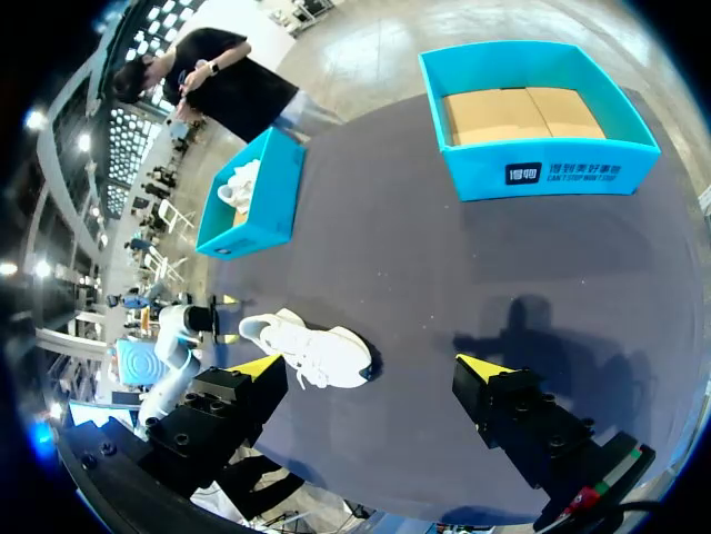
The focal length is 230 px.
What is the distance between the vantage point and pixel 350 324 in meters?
0.437

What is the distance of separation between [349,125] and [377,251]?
393 millimetres

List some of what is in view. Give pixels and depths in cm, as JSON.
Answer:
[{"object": "shoe", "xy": [317, 350], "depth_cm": 36.7}, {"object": "bare cardboard floor", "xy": [522, 111], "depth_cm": 31.8}]

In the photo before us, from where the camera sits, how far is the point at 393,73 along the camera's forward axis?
162.1 cm

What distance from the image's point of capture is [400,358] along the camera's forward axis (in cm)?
37.6

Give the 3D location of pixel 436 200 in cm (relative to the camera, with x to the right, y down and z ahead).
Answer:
(11.6, -13.0, 39.3)

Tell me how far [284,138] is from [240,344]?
2.042 ft

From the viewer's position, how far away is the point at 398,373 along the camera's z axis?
1.223 ft

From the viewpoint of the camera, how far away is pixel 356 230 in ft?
1.535

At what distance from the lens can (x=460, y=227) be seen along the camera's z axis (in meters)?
0.364

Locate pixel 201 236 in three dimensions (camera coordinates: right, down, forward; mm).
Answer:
(-578, -127, 639)

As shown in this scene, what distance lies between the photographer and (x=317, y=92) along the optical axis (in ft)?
7.078

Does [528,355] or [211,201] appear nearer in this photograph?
[528,355]

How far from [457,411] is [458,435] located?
0.158ft

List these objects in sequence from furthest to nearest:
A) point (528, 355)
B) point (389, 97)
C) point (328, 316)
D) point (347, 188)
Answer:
point (389, 97) → point (347, 188) → point (328, 316) → point (528, 355)

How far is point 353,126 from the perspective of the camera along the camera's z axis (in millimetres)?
540

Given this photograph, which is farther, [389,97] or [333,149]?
[389,97]

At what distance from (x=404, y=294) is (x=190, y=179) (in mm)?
6434
